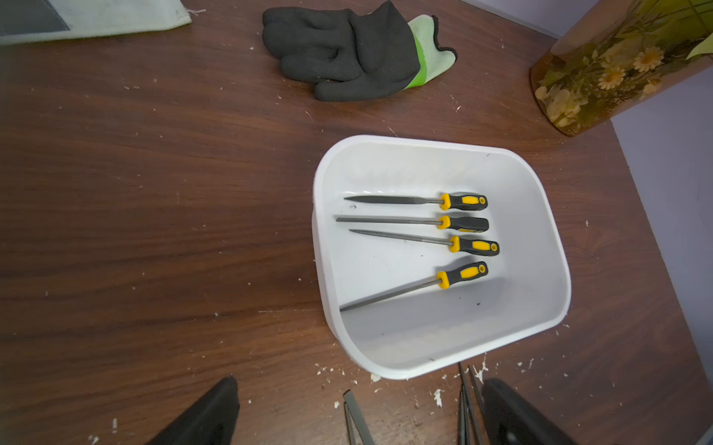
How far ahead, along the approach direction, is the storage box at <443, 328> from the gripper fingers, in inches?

Something like 5 in.

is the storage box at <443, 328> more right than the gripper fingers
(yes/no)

yes

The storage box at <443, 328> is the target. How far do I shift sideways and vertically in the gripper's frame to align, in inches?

Move 3 in right and 4 in down.

